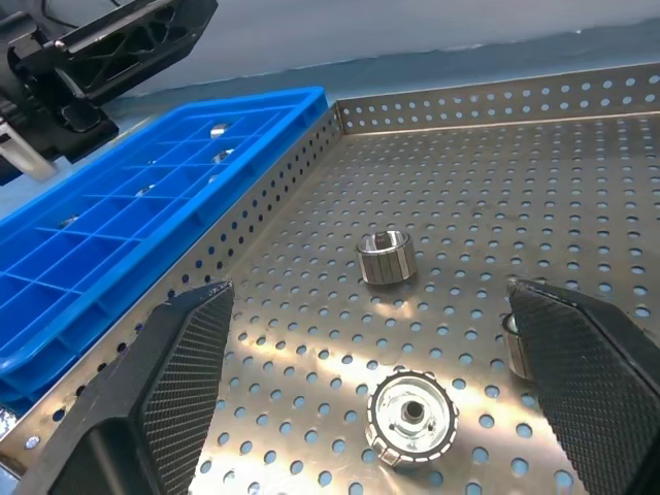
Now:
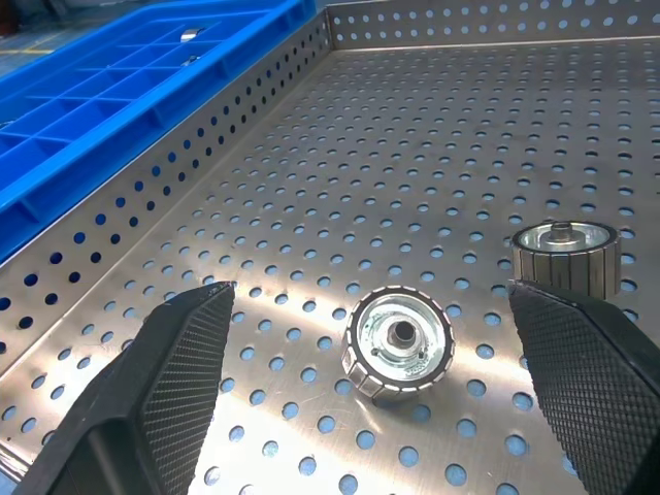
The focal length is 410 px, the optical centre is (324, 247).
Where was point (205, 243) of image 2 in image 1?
[243, 327]
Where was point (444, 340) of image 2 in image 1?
[449, 416]
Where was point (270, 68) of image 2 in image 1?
[291, 161]
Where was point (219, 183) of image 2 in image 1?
[251, 267]
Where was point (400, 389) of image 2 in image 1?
[414, 459]
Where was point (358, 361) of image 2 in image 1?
[378, 436]
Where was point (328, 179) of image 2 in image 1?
[346, 263]
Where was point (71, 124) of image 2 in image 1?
[124, 221]
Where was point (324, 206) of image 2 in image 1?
[344, 289]
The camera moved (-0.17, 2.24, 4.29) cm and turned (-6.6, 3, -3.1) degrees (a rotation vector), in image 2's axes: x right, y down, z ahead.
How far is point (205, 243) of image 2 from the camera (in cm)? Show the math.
In image 1: (243, 327)
Lens distortion: small
Without the rotation = (243, 327) rotated by (6.6, -3, 3.1) degrees = (219, 274)
Disparity in y = 274 - 243 = 31 px
Pixels from centre = 274 - 247 = 27 px
Depth = (focal length * move down - pixels from centre * move ahead) / disparity = (410 * 2.24 - 27 * 4.29) / 31 = (918.4 - 115.83) / 31 = 802.57 / 31 = 25.9 cm
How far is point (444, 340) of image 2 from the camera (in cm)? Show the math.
In image 1: (449, 416)
Lens distortion: small
Without the rotation = (449, 416) rotated by (6.6, -3, 3.1) degrees = (414, 367)
Disparity in x = 414 - 444 = -30 px
Pixels from centre = 414 - 324 = 90 px
Depth = (focal length * move right - pixels from centre * move ahead) / disparity = (410 * (-0.17) - 90 * 4.29) / (-30) = (-69.7 - 386.1) / (-30) = -455.8 / (-30) = 15.2 cm
